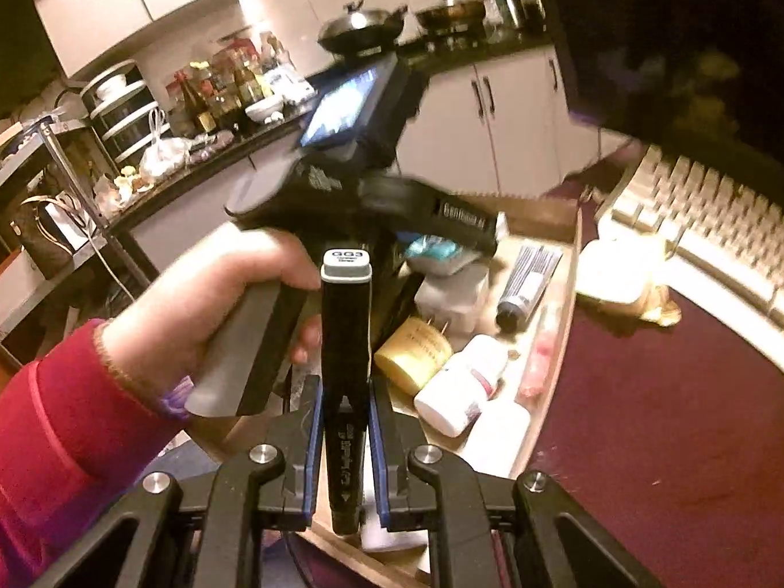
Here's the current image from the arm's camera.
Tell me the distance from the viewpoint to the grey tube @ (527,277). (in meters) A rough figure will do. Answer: About 0.24 meters
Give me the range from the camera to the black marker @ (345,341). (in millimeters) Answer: About 100 millimeters
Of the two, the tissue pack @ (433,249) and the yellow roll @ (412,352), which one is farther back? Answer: The tissue pack
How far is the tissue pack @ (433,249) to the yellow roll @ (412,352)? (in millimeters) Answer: About 91 millimeters
